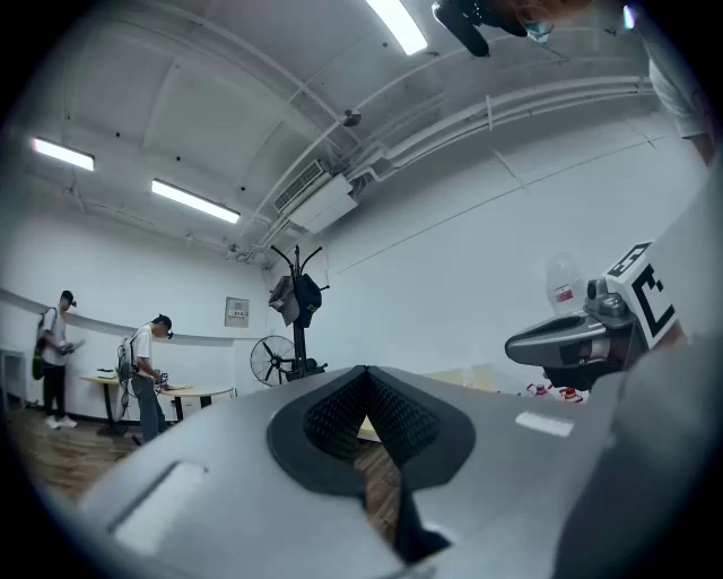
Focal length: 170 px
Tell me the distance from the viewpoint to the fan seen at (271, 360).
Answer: 223 cm.
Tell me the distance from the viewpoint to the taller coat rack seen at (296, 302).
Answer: 79 cm.
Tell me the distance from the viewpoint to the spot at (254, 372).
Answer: 209 cm.
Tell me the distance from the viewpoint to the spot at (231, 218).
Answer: 177 cm.
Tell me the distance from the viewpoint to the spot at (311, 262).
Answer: 268 cm.
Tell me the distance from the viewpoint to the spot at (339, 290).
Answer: 223 cm.
